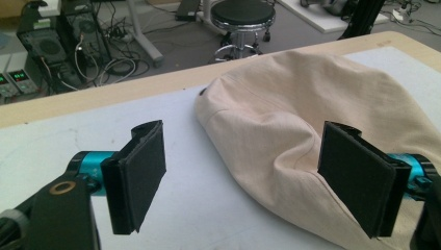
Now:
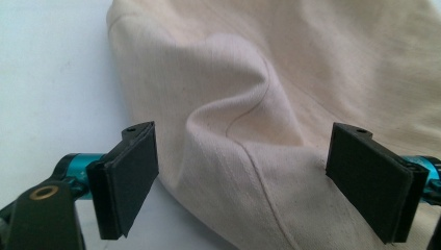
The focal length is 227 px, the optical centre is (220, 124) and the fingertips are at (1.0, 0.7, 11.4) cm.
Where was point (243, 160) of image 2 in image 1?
[314, 179]
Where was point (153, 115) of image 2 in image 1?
[247, 165]
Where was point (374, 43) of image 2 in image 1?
[363, 100]
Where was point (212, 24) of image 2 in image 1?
[257, 103]
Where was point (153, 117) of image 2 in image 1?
[247, 166]
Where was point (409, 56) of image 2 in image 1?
[386, 106]
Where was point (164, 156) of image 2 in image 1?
[260, 188]
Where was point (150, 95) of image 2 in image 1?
[244, 154]
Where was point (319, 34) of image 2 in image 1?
[329, 101]
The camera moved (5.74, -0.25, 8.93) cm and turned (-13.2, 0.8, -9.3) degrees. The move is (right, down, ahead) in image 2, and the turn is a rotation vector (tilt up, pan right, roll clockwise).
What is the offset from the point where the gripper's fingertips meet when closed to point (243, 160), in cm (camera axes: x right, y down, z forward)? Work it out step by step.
In image 1: (314, 179)
Lens distortion: small
Without the rotation = (314, 179) rotated by (13.2, -0.8, 9.3) degrees = (302, 139)
Shift in x = 302 - 243 = 59 px
Pixels from centre = 302 - 220 = 82 px
Depth = (focal length * move right - pixels from centre * move ahead) / shift = (227 * 5.74 - 82 * 8.93) / 59 = (1302.98 - 732.26) / 59 = 570.72 / 59 = 9.7 cm
Right of the camera = (x - centre x) * depth / focal length = (243 - 220) * 9.7 / 227 = 1.0 cm
Down from the camera = (y - centre y) * depth / focal length = (160 - 124) * 9.7 / 227 = 1.5 cm
From the fingertips = (right, down, depth) - fingertips = (1.0, 1.5, 9.7) - (1.0, 0.7, 11.4) = (0.0, 0.8, -1.7) cm
Is that point where the fingertips would close? yes
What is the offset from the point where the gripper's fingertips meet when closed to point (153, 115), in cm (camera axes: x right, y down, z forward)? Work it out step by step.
In image 1: (247, 165)
Lens distortion: small
Without the rotation = (247, 165) rotated by (13.2, -0.8, 9.3) degrees = (241, 116)
Shift in x = 241 - 153 = 88 px
Pixels from centre = 241 - 220 = 21 px
Depth = (focal length * move right - pixels from centre * move ahead) / shift = (227 * 5.74 - 21 * 8.93) / 88 = (1302.98 - 187.53) / 88 = 1115.45 / 88 = 12.7 cm
Right of the camera = (x - centre x) * depth / focal length = (153 - 220) * 12.7 / 227 = -3.7 cm
Down from the camera = (y - centre y) * depth / focal length = (115 - 124) * 12.7 / 227 = -0.5 cm
From the fingertips = (right, down, depth) - fingertips = (-3.7, -0.5, 12.7) - (1.0, 0.7, 11.4) = (-4.7, -1.2, 1.3) cm
Is that point where the fingertips would close? no
